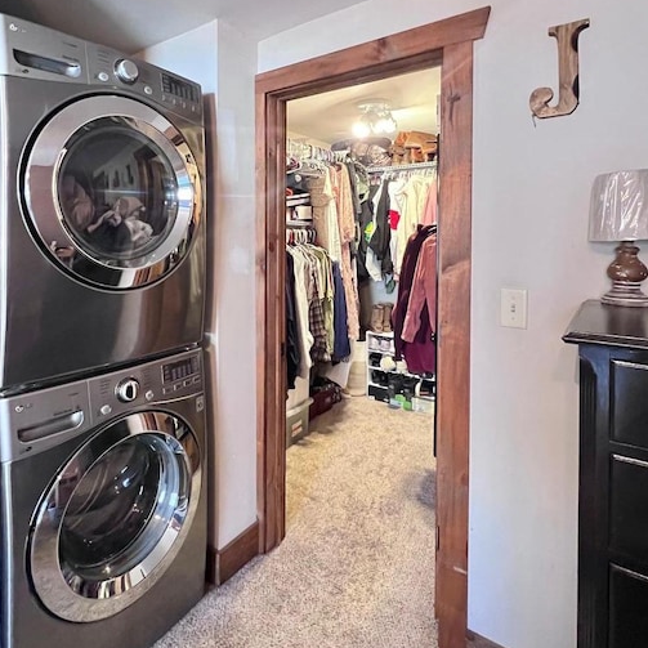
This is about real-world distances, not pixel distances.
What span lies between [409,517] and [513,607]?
1016 mm

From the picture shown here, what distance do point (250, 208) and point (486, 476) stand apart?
1272 millimetres

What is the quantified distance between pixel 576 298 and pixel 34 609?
158cm

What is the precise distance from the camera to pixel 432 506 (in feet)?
8.44

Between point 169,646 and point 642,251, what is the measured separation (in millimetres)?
1782

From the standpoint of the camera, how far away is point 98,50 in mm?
1305

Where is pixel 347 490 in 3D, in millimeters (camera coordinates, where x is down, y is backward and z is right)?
(909, -2722, 123)

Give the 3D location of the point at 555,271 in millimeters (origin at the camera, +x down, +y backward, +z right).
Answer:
(-133, -1356, 594)

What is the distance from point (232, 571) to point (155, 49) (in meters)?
2.06

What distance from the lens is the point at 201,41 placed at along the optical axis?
181cm

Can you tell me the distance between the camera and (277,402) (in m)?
2.12

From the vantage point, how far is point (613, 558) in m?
0.91

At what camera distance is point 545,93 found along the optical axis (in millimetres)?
1359

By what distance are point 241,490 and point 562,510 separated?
117 centimetres

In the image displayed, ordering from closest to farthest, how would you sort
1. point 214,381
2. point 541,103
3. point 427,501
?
point 541,103
point 214,381
point 427,501

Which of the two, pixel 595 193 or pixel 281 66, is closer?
pixel 595 193

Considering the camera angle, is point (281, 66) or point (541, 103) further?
point (281, 66)

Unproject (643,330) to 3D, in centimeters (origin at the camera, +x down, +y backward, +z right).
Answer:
(1, -92, 55)

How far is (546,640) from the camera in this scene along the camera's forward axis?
140 cm

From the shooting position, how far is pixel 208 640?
161 centimetres

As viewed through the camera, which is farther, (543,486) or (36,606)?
(543,486)

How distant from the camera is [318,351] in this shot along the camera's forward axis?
3.47 metres

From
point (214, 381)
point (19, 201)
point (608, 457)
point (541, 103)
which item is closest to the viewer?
point (608, 457)
